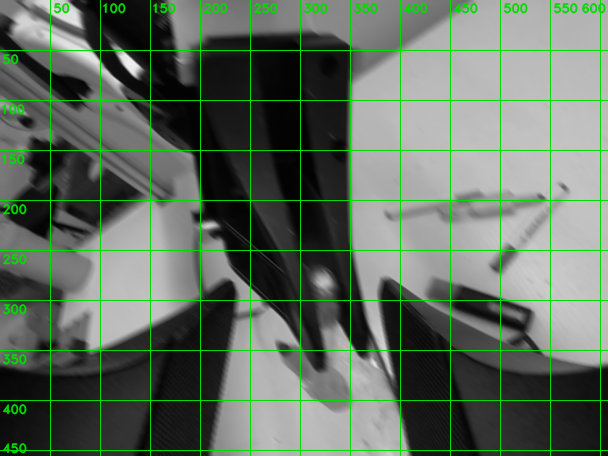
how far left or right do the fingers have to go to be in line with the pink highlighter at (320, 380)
Right by 6 mm.

